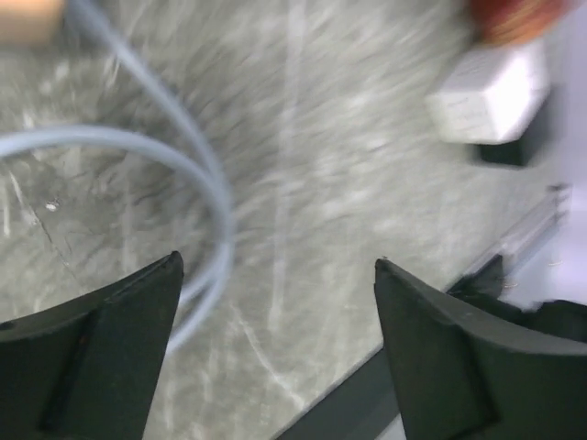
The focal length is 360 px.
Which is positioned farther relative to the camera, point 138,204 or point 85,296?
point 138,204

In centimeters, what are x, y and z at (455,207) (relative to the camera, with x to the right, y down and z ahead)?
(18.2, -1.6, 39.9)

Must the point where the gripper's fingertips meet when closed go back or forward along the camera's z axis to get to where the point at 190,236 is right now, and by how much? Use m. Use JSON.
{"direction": "forward", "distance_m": 0.077}

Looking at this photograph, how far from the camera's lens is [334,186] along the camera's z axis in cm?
28.6

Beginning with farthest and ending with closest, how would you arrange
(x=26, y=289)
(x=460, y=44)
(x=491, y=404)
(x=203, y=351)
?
(x=460, y=44) > (x=203, y=351) > (x=26, y=289) > (x=491, y=404)

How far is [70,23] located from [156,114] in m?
0.054

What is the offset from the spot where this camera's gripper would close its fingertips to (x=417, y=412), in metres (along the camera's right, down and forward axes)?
(0.040, 0.035, -0.052)

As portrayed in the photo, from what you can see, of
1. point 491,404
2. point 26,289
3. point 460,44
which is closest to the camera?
point 491,404

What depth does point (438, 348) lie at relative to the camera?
0.084 metres

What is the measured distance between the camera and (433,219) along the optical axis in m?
0.379

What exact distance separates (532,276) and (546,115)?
1.110 ft

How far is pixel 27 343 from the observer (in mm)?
64

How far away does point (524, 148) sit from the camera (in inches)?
13.23

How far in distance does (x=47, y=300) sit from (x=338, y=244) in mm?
207

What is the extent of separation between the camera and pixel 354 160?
0.293 metres

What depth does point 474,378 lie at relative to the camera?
0.067 m

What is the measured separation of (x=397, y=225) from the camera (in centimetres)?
34.6

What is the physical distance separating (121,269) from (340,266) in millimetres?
177

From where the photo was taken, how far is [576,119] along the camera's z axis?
0.506 m

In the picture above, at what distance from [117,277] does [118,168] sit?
63 millimetres

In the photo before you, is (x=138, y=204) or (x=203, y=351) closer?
(x=138, y=204)

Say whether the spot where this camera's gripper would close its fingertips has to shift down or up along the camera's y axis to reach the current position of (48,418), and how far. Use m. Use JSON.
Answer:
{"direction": "down", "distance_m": 0.022}

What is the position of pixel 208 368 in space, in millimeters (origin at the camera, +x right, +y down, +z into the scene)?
(-60, 106, 258)

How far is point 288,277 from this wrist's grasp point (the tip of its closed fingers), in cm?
13.4

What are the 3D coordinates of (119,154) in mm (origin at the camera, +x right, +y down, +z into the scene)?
(-93, -37, 192)

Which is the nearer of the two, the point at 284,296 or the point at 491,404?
the point at 491,404

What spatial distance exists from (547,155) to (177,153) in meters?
0.533
